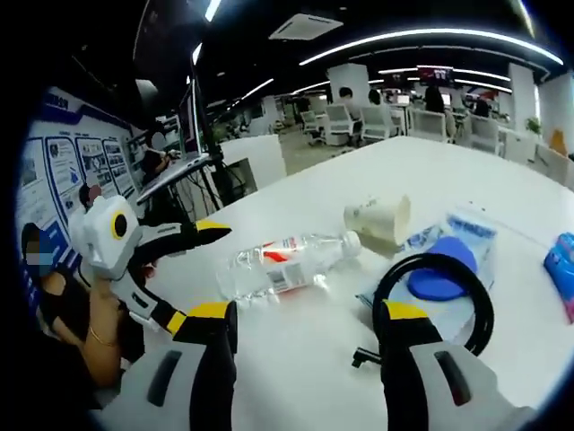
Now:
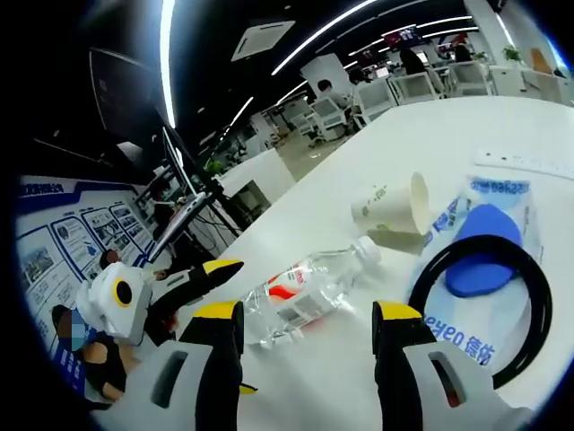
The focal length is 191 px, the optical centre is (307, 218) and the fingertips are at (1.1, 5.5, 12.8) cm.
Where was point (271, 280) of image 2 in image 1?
[266, 245]
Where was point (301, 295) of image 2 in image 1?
[292, 262]
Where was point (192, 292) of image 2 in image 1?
[177, 246]
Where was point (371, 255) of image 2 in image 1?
[354, 248]
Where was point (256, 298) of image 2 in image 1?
[249, 258]
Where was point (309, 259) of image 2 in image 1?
[302, 237]
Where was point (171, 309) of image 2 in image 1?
[154, 255]
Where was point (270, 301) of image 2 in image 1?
[262, 261]
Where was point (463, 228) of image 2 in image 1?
[430, 249]
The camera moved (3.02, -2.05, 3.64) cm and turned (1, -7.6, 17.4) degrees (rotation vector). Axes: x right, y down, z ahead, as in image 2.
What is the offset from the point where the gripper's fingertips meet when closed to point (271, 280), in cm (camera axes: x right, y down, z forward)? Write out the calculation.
Match in image 1: (266, 245)
Lens distortion: small
With the camera's turn undone = (266, 245) rotated by (-1, 7.6, -17.4) degrees = (302, 255)
Parallax in x = 302 - 271 = 31 px
Pixels from centre = 302 - 307 = -5 px
Depth = (focal length * move right - pixels from centre * move ahead) / parallax = (191 * 3.02 - (-5) * 3.64) / 31 = (576.82 - (-18.2)) / 31 = 595.02 / 31 = 19.2 cm
Right of the camera ~ -3.8 cm
Down from the camera ~ 6.5 cm
From the fingertips = (right, down, depth) - fingertips = (-3.8, 6.5, 19.2) - (1.1, 5.5, 12.8) = (-4.9, 1.0, 6.4) cm
Between the fingers? no
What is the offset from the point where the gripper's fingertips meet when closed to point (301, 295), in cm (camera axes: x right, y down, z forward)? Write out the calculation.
Match in image 1: (292, 262)
Lens distortion: too large to triangulate
Estimated depth ~ 16.2 cm
Right of the camera ~ -0.5 cm
Down from the camera ~ 6.9 cm
From the fingertips = (right, down, depth) - fingertips = (-0.5, 6.9, 16.2) - (1.1, 5.5, 12.8) = (-1.6, 1.4, 3.4) cm
Between the fingers? no
